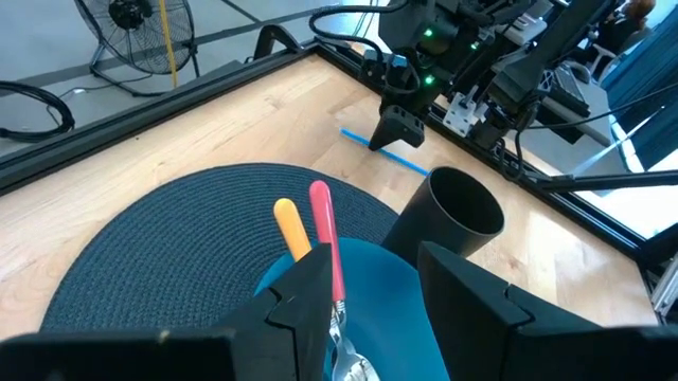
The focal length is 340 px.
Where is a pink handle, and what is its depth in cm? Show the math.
Pixel: (321, 199)
Endpoints: (317, 181), (339, 300)
Apparent size = sqrt((339 - 317)^2 + (300 - 181)^2) = 121 px
Real size ≈ 9.5 cm
Distance from the camera = focal length * real size / apparent size = 340 * 9.5 / 121 = 26.7 cm
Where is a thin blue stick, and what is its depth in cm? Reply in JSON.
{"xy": [346, 132], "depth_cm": 53.0}
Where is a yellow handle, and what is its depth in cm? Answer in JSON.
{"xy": [286, 212], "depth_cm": 25.4}
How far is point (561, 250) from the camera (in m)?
0.551
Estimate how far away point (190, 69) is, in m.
1.801
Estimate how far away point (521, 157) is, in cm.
65.1
